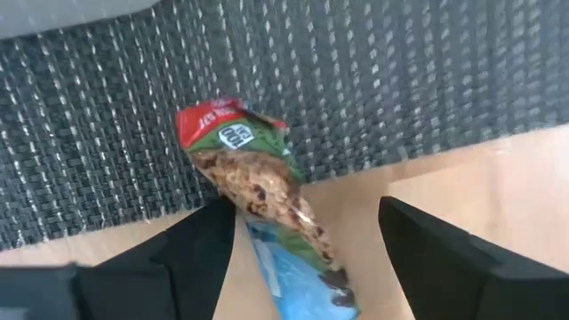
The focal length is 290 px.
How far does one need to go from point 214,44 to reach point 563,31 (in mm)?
132

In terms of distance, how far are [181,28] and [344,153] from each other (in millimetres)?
75

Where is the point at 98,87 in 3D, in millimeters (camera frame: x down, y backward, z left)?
(-25, -100, 65)

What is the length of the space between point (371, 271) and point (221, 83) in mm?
101

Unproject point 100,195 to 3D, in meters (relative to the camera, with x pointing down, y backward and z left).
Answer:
(0.014, -0.107, 0.070)

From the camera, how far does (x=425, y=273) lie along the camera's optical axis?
3.06 inches

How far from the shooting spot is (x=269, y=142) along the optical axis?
91mm

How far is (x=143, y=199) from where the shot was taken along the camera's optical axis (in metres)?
0.109

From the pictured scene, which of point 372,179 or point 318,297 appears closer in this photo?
point 318,297

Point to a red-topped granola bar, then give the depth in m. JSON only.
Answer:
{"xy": [268, 200], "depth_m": 0.082}

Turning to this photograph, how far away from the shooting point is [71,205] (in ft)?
0.351

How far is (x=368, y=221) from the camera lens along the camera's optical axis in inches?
4.76

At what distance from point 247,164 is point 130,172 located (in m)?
0.053

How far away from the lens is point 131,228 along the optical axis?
11.0 cm

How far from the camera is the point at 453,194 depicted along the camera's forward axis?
0.121 metres

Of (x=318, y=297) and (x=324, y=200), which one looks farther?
(x=324, y=200)

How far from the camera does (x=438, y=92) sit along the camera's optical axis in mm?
110
